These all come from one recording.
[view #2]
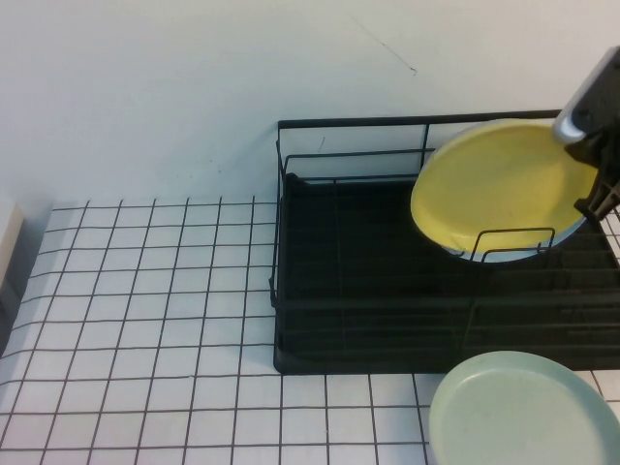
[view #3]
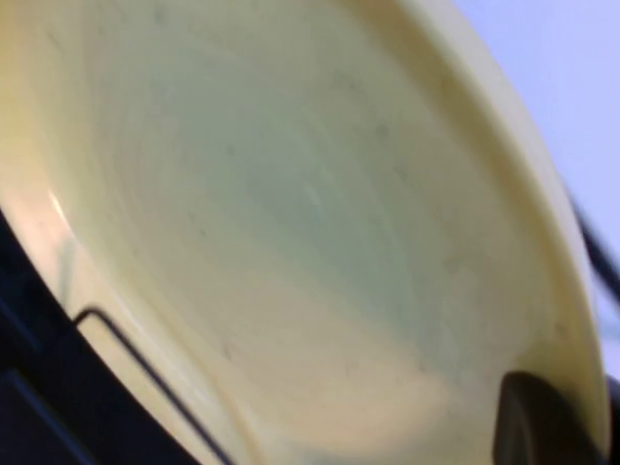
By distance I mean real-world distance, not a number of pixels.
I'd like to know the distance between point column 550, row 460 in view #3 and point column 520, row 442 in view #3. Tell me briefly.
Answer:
Somewhere around 14 millimeters.
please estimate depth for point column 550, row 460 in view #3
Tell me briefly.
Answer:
About 83 millimeters from the camera.
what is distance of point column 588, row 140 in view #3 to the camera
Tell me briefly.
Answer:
Around 297 millimeters.
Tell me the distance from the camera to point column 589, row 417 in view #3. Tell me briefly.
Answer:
Roughly 100 millimeters.
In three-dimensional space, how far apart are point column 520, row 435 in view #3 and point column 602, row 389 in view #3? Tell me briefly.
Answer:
Around 16 millimeters, point to point.
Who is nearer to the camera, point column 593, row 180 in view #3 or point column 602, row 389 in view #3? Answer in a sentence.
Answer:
Pretty sure it's point column 602, row 389 in view #3.
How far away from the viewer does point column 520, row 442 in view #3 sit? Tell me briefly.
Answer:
Somewhere near 97 millimeters.
